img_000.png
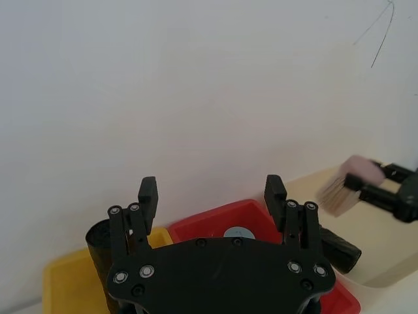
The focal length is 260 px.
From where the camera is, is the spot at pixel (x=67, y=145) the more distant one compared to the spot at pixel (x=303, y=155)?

No.

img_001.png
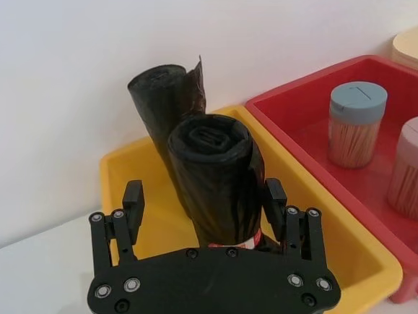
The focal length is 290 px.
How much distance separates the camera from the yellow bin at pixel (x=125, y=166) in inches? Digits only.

14.3

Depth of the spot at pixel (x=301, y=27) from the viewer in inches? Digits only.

14.4

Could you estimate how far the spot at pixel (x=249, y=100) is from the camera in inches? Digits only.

15.5

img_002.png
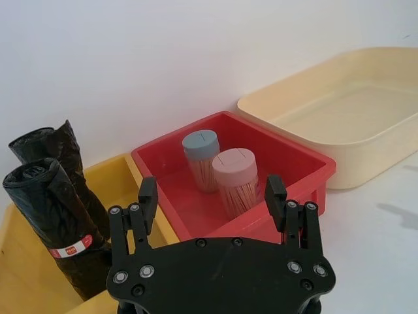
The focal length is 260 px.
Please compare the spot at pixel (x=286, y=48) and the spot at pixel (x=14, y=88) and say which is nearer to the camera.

spot at pixel (x=14, y=88)

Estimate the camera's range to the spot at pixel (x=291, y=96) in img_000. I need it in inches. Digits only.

17.1

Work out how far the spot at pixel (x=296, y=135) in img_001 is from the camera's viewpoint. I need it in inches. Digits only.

16.7

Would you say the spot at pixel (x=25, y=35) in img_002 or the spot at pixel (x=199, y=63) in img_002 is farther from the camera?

spot at pixel (x=199, y=63) in img_002

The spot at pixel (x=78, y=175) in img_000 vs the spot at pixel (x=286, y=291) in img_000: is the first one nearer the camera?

No.

